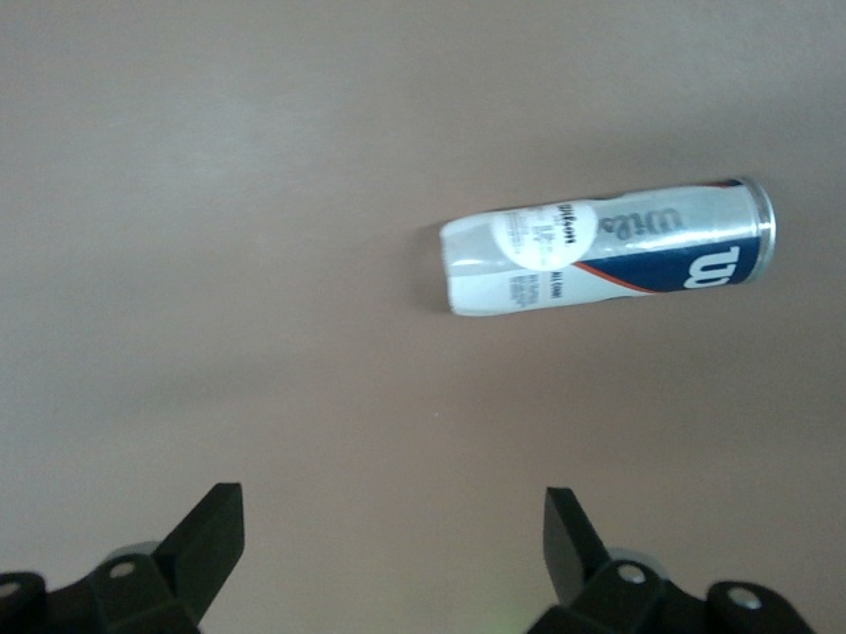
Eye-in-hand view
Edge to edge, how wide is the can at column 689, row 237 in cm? Just about 6.9 cm.
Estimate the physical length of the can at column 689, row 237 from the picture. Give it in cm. It comes to about 21.5 cm.
